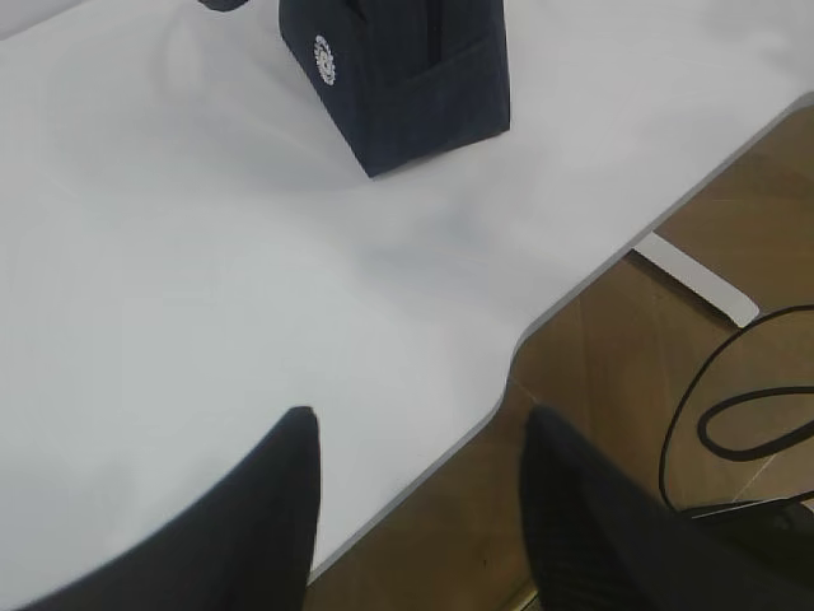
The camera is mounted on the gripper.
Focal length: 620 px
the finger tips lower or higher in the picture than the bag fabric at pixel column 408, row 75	lower
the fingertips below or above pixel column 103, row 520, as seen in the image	above
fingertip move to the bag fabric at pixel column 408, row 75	0.1 inches left / 2.1 inches up / 13.7 inches forward
